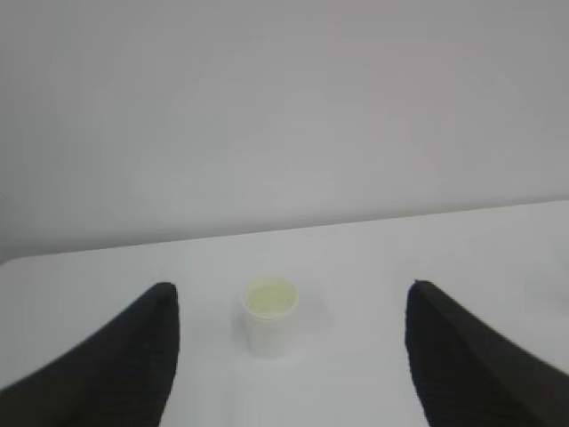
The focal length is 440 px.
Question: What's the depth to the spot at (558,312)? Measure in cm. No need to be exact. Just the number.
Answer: 59

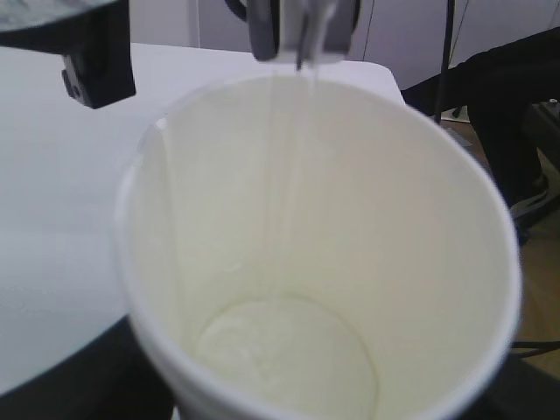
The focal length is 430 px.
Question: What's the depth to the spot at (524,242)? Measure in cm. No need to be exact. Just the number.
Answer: 137

